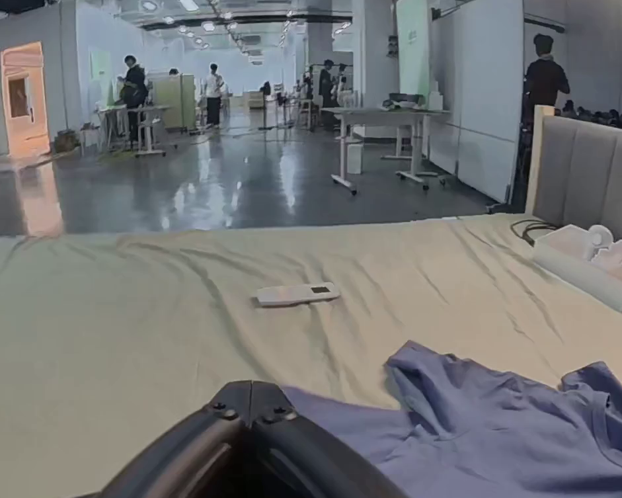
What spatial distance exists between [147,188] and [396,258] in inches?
129.52

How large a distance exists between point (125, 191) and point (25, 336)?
327.7cm

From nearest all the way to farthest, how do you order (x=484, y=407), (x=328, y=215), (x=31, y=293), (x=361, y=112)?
(x=484, y=407)
(x=31, y=293)
(x=328, y=215)
(x=361, y=112)

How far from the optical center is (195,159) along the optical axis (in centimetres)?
474.1

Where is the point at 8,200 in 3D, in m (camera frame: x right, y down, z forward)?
(-3.321, -0.486, 3.208)

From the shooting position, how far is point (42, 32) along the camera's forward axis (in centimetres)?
493.1

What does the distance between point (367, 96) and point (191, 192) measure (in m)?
3.65

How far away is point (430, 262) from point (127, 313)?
682 mm

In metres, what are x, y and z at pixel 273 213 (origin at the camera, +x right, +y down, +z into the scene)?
(-0.282, -0.264, 2.810)

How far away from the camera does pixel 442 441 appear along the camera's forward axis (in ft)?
1.37

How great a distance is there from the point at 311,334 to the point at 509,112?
286.6cm

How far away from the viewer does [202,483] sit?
0.225ft

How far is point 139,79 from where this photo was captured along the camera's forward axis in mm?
5357

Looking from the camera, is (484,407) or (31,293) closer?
(484,407)

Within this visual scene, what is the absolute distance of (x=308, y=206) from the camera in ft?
9.78

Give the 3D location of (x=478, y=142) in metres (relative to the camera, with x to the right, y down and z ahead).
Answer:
(1.592, -0.965, 3.240)

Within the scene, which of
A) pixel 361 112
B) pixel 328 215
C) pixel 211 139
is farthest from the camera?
pixel 211 139

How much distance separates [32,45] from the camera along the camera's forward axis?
5.01 metres

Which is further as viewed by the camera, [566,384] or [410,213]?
[410,213]

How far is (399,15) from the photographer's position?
13.723 ft

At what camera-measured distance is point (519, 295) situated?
2.408 feet

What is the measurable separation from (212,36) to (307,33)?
1.79 m

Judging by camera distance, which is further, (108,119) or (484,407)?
(108,119)
